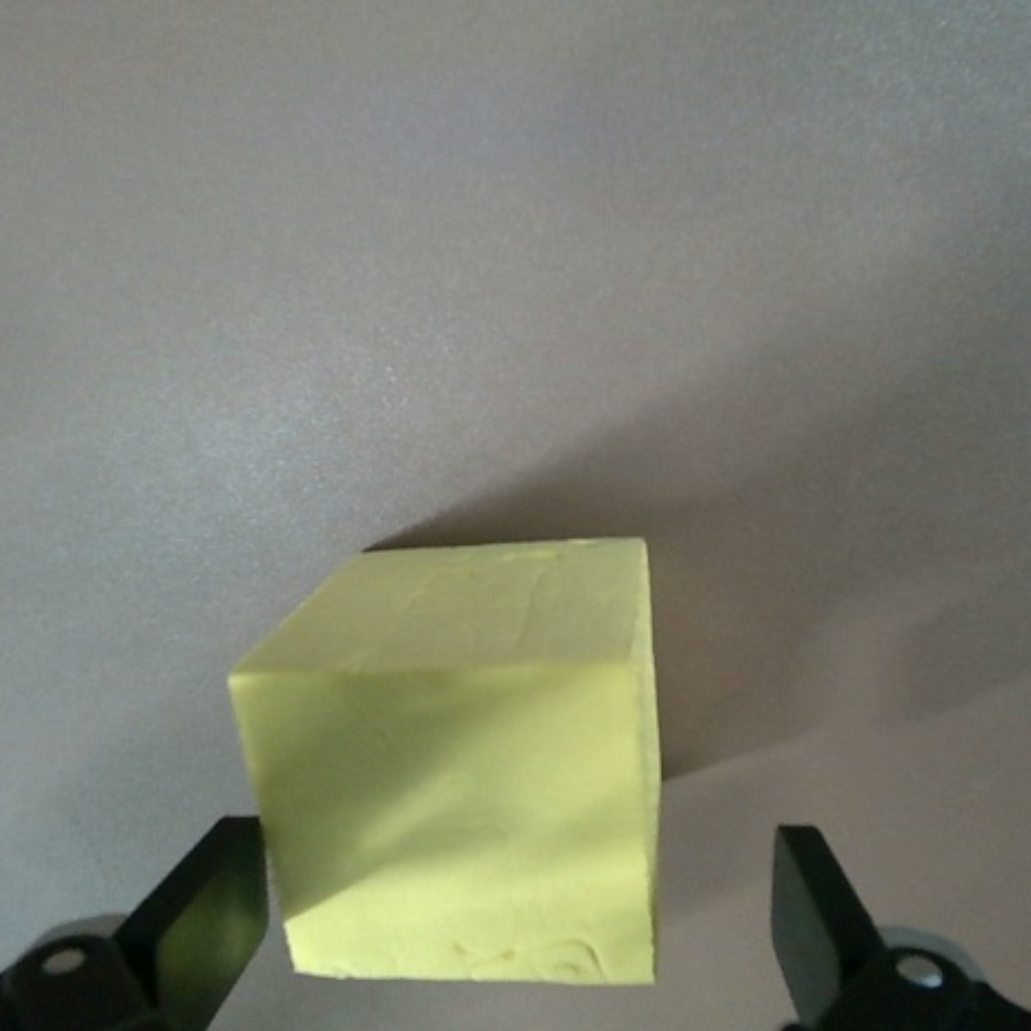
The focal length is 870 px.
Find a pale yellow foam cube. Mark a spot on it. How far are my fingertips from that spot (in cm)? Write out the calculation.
Where the fingertips would meet: at (520, 870), depth ≈ 16.4 cm
Pale yellow foam cube: at (446, 718), depth ≈ 13.0 cm
Ahead = object depth - fingertip depth = 13.0 - 16.4 = -3.4 cm
Right of the fingertips ≈ -0.9 cm
Down from the fingertips ≈ -3.6 cm
Straight-line distance = sqrt(ahead^2 + right^2 + down^2) = sqrt((-3.4)^2 + (-0.9)^2 + (-3.6)^2) = 5.0 cm
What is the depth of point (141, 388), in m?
0.18
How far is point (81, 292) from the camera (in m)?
0.17
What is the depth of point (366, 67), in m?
0.16
